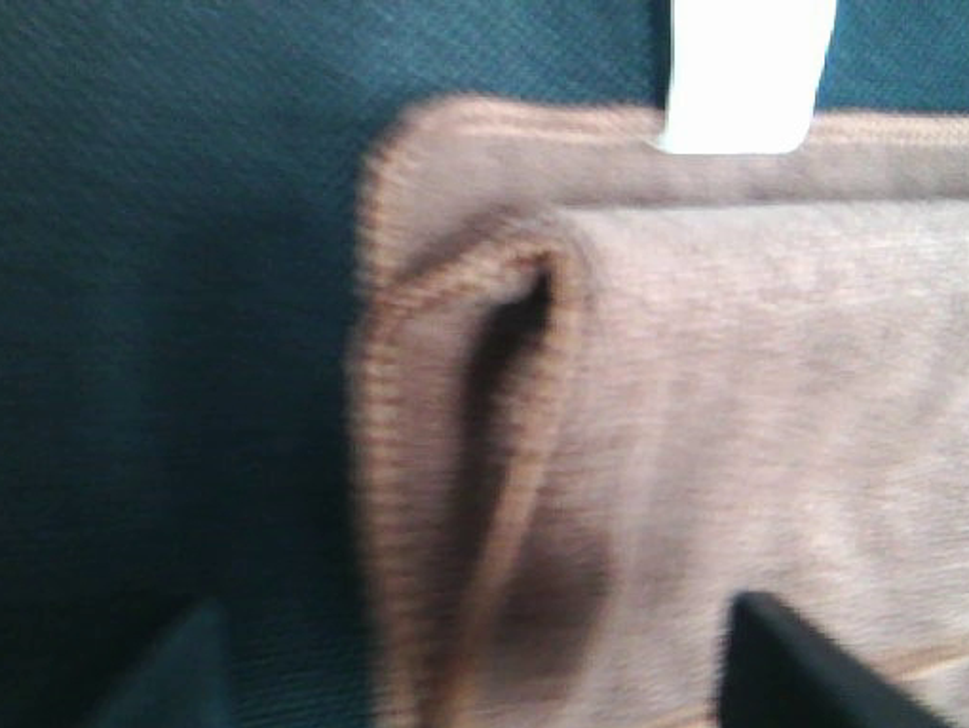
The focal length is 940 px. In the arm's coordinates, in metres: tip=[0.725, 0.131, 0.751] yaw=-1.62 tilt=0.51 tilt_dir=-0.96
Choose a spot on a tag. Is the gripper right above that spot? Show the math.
Tag: at (741, 76)
Spot straight below the gripper: (418, 624)
Error right in the image ≈ 0.059 m
Error up in the image ≈ 0.087 m
Image right, in the arm's axes = (cos(yaw), sin(yaw)) = (cos(-1.62), sin(-1.62)) = (-0.049, -0.999)
Image up, in the arm's axes = (-sin(yaw), cos(yaw)) = (0.999, -0.049)
Move = error right × image right + error up × image up = 0.059 × (-0.049, -0.999) + 0.087 × (0.999, -0.049) = (0.084, -0.063) m
Target = tip + move = (0.725, 0.131) + (0.084, -0.063) = (0.809, 0.068) m
Length of the move = √(0.084² + (-0.063)²) = 0.105 m
Lined up (within 0.02 m)? 0.105 ≥ 0.02, so no
